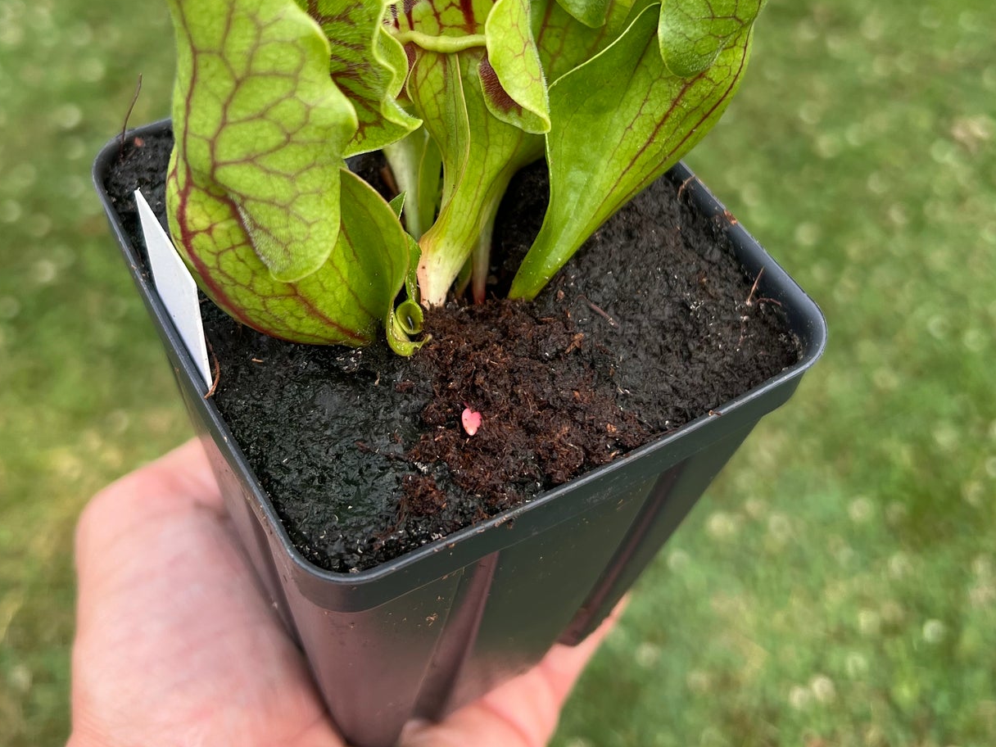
Query: narrower than 0.2 m, the square nursery pot located at (477, 567)?
Result: yep
Query: What is the distance between the camera and the plant crown? Tell me briefly.
Result: Depth: 0.195 m.
